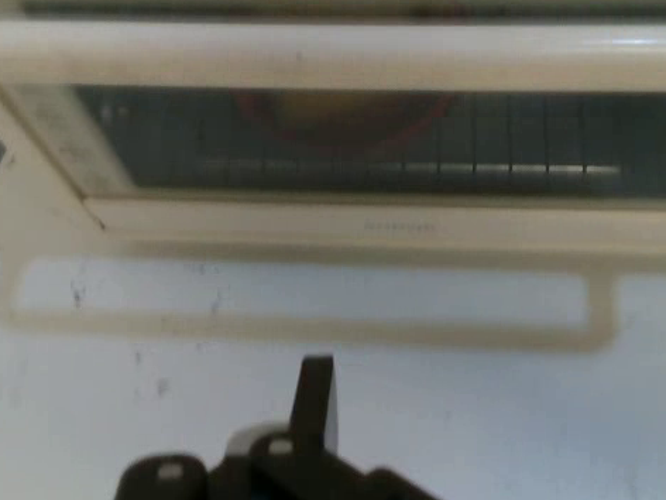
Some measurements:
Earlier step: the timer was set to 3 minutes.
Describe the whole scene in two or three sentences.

A cream-coloured appliance, which looks like an oven, has a pale bar running across its front and a dark window behind it. Through the window, wire rack bars and a blurry reddish curved shape can be made out. Below is a pale, scuffed surface with a beige outline on it, and part of a black gripper shows at the bottom.

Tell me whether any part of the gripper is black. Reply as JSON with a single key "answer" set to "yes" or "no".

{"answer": "yes"}

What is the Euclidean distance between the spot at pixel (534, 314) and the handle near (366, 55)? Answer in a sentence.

My estimate is 301 mm.

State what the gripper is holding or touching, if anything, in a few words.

Nothing that can be seen

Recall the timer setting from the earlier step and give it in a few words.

3 minutes

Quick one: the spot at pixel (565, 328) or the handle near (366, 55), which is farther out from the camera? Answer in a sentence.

The spot at pixel (565, 328) is the farther one.

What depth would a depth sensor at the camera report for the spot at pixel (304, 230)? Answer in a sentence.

It's roughly 539 mm from the lens.

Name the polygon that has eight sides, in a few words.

An octagon

